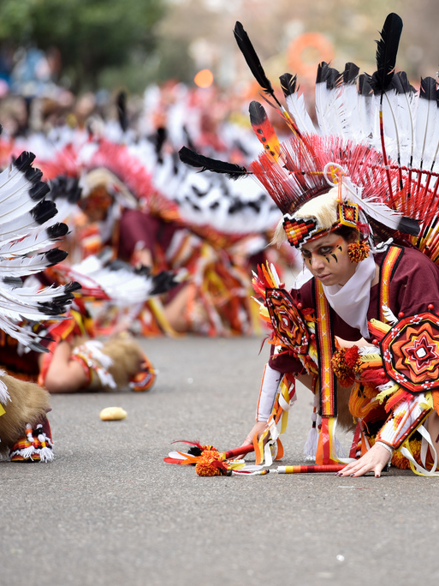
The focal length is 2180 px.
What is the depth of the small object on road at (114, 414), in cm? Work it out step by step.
Endpoints: (99, 414), (127, 414)
Physical span ≈ 13.6 cm
Span in pixels = 127 − 99 = 28 px
Depth = focal length × physical span ÷ span in pixels = 2180 × 13.6 ÷ 28 = 1058.9 cm
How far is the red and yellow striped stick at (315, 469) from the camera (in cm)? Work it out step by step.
Endpoints: (276, 469), (343, 468)
Physical span ≈ 23.8 cm
Span in pixels = √((343 − 276)² + (469 − 468)²) = 67 px
Depth = focal length × physical span ÷ span in pixels = 2180 × 23.8 ÷ 67 = 774.4 cm
